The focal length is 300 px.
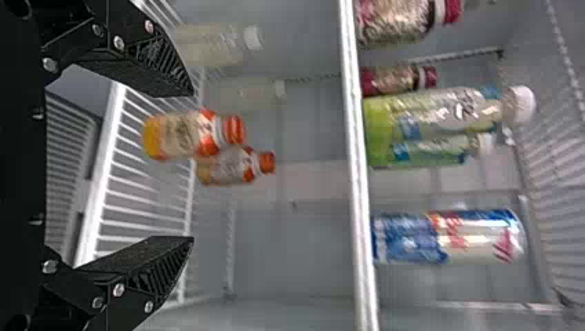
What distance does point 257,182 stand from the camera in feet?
2.169

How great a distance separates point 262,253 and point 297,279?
0.290ft

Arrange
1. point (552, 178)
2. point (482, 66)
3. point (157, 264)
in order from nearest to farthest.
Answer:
point (157, 264) → point (552, 178) → point (482, 66)

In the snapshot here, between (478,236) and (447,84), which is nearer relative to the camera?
(478,236)

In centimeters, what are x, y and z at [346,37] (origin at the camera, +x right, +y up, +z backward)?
(5.2, 13.2, -31.1)

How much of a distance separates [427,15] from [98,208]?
17.39 inches

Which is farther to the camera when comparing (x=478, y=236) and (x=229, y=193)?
(x=229, y=193)

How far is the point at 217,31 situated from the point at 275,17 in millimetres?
129

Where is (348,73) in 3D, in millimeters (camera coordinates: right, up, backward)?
(51, 90, -298)

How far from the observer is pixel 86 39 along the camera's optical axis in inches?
4.22

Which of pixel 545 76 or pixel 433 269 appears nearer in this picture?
pixel 545 76

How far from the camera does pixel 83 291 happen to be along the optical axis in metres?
0.097

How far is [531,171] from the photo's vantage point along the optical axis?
518 millimetres

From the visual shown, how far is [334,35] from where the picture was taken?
0.545 meters

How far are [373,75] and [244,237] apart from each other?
41.0cm

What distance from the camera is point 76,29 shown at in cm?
10.3

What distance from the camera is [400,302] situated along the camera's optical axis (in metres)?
0.530

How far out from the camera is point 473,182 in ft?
1.790

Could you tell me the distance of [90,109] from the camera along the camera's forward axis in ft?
2.660

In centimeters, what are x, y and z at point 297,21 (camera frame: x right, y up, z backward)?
(0.0, 24.6, -51.3)

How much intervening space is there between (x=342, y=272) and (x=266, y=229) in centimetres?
17.6

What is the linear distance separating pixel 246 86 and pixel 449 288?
507 mm

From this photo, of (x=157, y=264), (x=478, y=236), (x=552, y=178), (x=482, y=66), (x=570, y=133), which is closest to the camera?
(x=157, y=264)
